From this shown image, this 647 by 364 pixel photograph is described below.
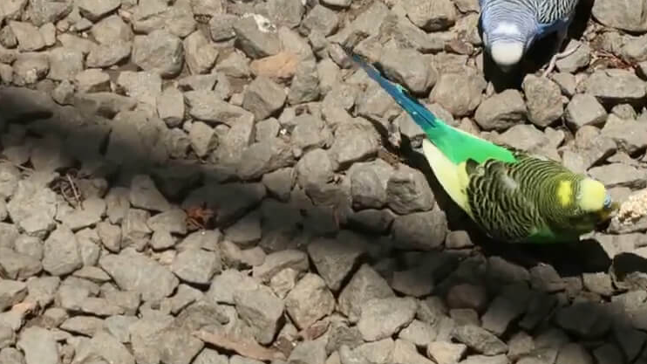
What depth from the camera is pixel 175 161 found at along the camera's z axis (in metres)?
3.50

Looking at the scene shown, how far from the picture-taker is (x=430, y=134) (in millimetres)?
3413

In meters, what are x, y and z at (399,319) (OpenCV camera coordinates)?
(0.18, 0.33, 3.14)

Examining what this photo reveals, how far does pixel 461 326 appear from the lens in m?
3.15

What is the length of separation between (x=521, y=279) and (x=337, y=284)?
0.46 meters

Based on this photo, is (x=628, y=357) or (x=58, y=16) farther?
(x=58, y=16)

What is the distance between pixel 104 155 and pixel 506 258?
1.10 m

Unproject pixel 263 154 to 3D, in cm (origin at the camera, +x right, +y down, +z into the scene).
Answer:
(-16, -7, 348)

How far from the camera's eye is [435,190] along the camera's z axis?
3451 millimetres

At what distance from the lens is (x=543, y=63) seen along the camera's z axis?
3.80 meters

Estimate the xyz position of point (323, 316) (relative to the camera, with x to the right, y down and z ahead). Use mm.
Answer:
(1, 330, 3216)

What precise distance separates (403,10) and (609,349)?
1269 millimetres

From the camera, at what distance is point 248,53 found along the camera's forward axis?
3783mm

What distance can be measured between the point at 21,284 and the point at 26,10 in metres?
0.98

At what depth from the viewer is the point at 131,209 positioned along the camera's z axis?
339 cm

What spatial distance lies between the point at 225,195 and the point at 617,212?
3.28 feet

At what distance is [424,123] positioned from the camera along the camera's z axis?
343 centimetres

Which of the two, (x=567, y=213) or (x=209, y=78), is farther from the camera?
(x=209, y=78)

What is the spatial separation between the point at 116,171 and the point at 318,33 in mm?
751

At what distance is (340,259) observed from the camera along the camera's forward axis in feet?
10.7

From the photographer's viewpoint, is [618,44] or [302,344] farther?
[618,44]
